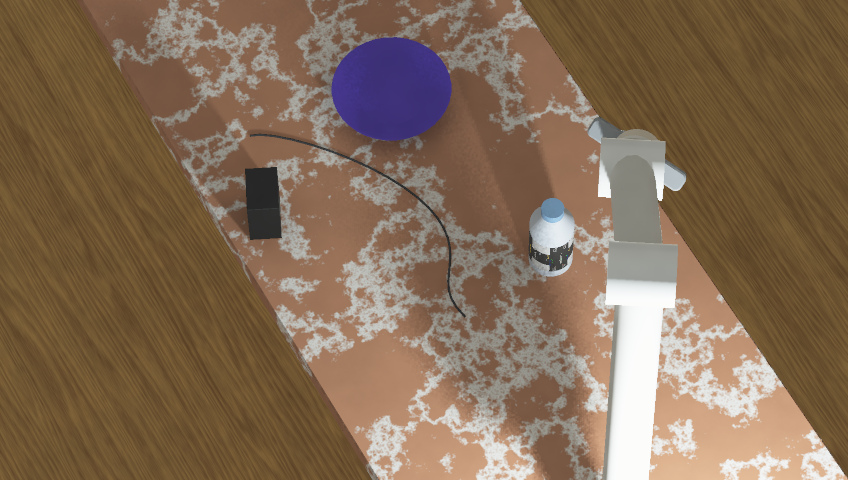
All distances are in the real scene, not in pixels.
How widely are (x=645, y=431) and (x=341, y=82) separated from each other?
851 mm

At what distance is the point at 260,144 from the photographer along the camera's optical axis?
485.1 cm

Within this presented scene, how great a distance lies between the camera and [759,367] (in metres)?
4.685

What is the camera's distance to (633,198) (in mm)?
4210

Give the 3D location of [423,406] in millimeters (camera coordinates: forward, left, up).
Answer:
(4663, 1, -217)

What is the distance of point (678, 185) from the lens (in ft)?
14.800

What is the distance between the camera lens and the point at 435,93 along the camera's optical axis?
4.873 metres

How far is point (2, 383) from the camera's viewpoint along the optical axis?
5614 millimetres

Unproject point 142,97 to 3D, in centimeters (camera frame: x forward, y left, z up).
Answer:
(488.8, 38.4, 19.4)

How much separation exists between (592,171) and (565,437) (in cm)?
39.7

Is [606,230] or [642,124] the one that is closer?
[606,230]

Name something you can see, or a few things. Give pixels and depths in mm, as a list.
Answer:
- plate (391,88): 4886 mm

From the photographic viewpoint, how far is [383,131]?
484.3cm

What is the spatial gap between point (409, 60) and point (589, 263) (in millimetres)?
392

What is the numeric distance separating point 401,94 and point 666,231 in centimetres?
41.2

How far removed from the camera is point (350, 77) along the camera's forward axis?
4.886 metres

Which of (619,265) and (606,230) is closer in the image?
(619,265)

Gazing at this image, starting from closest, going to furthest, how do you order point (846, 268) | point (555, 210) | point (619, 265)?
point (619, 265), point (555, 210), point (846, 268)
